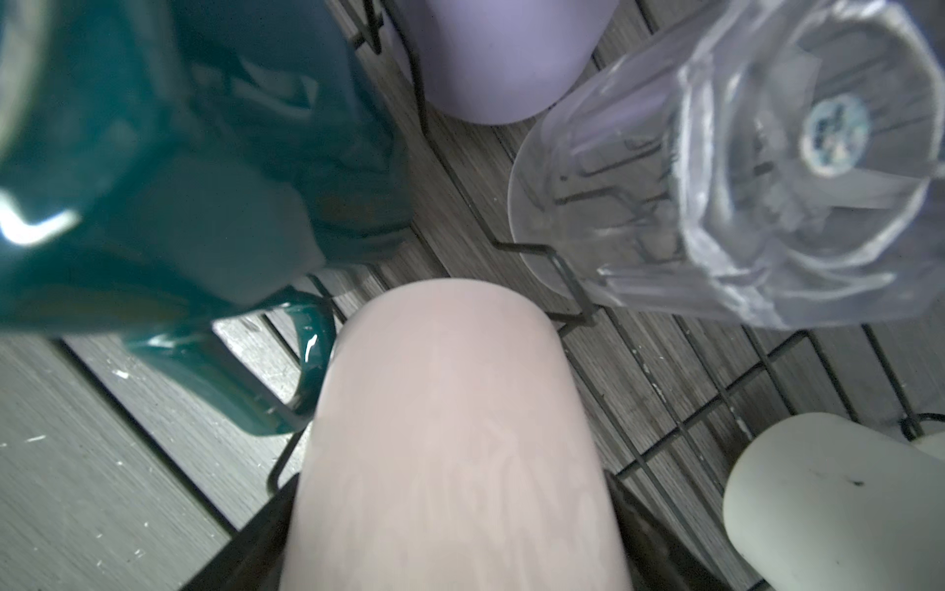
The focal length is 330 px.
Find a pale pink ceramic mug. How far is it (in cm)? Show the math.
Pixel: (470, 355)
Edge pixels: (311, 435), (590, 435)
Apparent span = 590 − 311 = 279 px
Physical span ≈ 6.4 cm
Distance = focal length × physical span / apparent span = 330 × 6.4 / 279 = 7.6 cm
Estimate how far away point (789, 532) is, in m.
0.141
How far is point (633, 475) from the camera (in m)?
0.190
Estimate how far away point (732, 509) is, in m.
0.167
